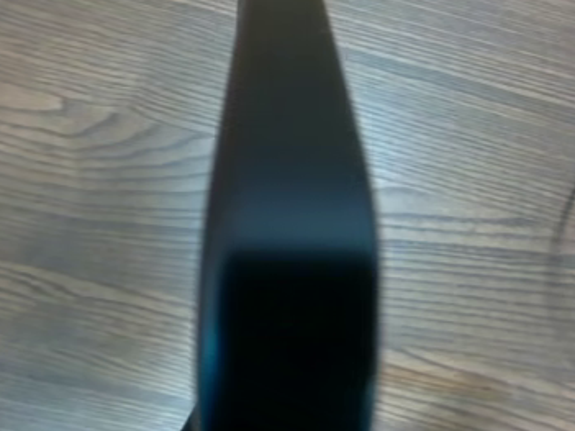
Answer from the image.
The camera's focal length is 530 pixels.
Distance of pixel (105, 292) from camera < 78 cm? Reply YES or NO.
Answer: YES
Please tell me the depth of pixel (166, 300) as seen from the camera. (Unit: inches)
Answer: I'd estimate 15.1 in.
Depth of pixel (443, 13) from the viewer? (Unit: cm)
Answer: I'd estimate 42.2 cm.
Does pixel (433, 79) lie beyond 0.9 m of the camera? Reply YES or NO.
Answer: NO
